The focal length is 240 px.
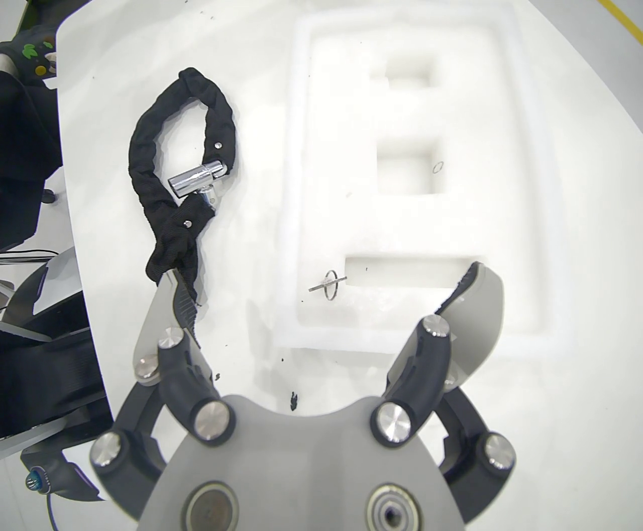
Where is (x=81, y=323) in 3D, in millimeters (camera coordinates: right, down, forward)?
(-592, 168, 587)

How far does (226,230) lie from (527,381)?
296 mm

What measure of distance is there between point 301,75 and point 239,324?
0.234 metres

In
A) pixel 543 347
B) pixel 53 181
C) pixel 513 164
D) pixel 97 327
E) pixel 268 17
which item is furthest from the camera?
pixel 53 181

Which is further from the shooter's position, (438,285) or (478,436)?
(438,285)

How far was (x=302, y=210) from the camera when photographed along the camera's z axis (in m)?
0.195

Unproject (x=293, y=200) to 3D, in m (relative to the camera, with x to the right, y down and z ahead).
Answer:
(-0.016, -0.046, 0.195)

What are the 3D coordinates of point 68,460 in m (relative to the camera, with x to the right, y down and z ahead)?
(-0.509, 0.425, 0.443)

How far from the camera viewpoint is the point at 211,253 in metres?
0.239

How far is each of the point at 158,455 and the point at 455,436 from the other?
0.098 metres

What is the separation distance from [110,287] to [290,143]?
24.0cm

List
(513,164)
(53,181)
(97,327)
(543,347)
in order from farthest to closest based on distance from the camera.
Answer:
(53,181), (97,327), (513,164), (543,347)

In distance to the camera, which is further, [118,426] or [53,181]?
[53,181]

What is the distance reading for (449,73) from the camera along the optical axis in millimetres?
197

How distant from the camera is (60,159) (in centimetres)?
46.6

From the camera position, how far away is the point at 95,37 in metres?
0.319

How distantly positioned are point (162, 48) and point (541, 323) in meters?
0.500

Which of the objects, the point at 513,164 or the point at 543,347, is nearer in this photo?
the point at 543,347

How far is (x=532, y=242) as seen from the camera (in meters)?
0.169

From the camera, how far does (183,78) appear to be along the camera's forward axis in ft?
0.811

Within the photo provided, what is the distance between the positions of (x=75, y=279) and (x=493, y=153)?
2.510 feet

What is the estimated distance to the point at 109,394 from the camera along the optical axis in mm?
232

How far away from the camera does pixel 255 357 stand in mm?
220
